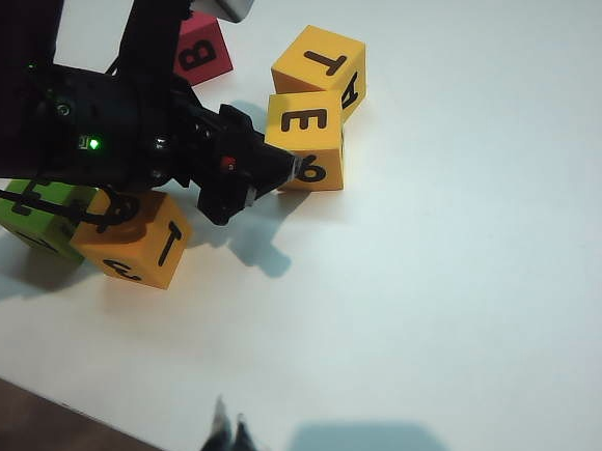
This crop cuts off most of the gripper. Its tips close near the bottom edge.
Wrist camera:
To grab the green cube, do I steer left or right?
Left
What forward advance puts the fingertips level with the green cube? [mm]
208 millimetres
